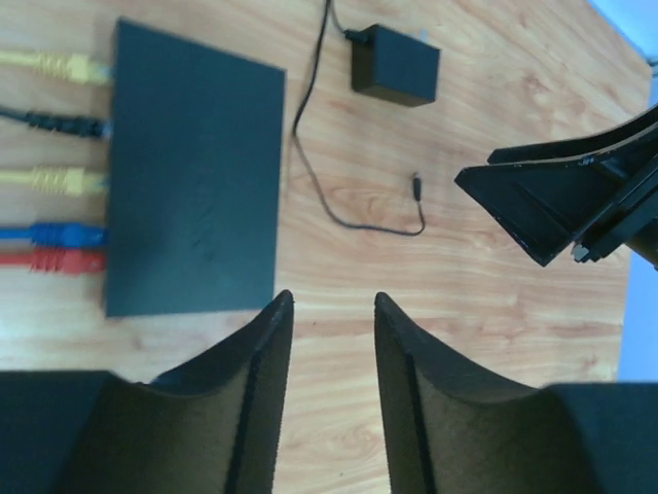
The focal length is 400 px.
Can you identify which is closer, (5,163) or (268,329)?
(268,329)

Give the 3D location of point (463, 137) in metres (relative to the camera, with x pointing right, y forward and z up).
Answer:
(0.129, 0.407, 0.114)

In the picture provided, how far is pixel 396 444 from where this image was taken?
95 mm

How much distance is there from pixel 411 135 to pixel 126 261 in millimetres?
260

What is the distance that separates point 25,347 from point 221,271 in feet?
0.356

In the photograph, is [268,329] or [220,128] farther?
[220,128]

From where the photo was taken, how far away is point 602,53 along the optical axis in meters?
0.573

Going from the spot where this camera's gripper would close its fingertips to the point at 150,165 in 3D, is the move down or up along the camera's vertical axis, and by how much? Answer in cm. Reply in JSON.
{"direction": "up", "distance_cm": 6.7}

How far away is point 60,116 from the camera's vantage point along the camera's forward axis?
204mm

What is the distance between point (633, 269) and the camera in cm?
69.8

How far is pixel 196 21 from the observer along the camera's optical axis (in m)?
0.250

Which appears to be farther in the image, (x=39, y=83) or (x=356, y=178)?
(x=356, y=178)

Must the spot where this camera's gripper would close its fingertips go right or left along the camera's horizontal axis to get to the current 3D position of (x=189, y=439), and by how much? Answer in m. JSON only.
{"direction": "left", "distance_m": 0.018}

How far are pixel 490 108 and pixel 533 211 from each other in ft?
0.765

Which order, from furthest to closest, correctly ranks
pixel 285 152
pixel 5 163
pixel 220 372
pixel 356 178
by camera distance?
pixel 356 178, pixel 285 152, pixel 5 163, pixel 220 372

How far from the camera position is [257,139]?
0.830 ft

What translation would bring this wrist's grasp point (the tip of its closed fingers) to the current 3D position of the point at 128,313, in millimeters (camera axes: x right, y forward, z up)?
(-112, 67, -14)

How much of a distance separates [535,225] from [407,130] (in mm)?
161

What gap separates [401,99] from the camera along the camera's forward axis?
1.097 ft

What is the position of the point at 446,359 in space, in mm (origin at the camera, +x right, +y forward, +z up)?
(24, 88, -24)

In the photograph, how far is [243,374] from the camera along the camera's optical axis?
7.7 centimetres

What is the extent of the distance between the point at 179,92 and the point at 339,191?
0.463 feet

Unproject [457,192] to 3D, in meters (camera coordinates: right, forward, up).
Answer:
(0.122, 0.406, 0.058)

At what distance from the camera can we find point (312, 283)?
313 millimetres

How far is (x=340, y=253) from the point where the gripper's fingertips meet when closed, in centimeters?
17.9

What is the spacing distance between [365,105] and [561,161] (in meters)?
0.165

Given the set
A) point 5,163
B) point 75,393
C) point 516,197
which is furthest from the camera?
point 516,197
